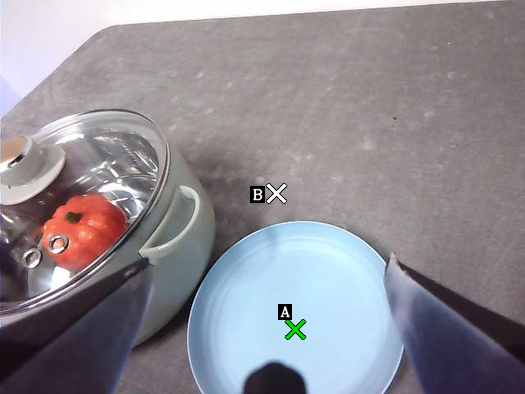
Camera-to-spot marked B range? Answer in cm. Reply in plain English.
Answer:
Roughly 45.7 centimeters from the viewpoint.
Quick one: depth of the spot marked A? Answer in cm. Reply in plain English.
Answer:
34.8 centimeters.
